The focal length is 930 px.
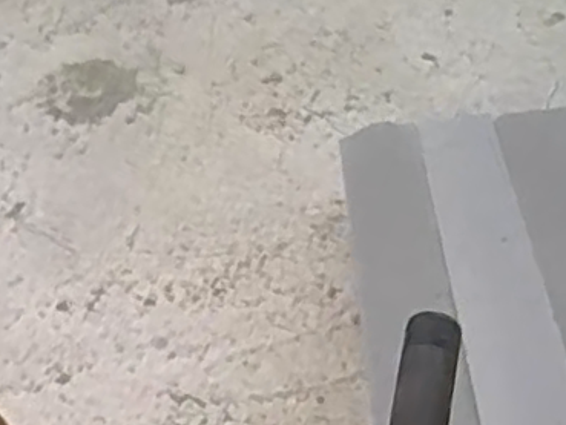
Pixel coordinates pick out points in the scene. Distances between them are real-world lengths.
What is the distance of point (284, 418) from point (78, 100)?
75.4 cm

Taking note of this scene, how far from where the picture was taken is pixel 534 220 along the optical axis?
3.329 feet

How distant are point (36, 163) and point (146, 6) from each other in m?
0.443

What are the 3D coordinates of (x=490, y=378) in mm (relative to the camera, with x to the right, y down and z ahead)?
(200, 160, 874)

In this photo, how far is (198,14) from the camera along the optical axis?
178.3cm

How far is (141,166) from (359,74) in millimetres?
396

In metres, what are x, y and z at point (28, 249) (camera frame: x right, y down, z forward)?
(-0.364, 0.057, 1.405)

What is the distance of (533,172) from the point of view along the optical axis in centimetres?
105.5

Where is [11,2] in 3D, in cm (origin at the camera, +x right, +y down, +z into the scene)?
(-50.8, -39.3, 190.8)

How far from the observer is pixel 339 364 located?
1.164 meters

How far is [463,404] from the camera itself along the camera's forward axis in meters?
0.844

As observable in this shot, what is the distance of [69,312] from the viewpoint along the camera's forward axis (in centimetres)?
130.3

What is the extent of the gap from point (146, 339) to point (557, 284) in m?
0.556

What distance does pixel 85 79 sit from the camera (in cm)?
168.0

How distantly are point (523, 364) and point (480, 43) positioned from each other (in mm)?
864

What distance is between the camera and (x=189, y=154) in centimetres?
152.8

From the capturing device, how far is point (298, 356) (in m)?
1.185
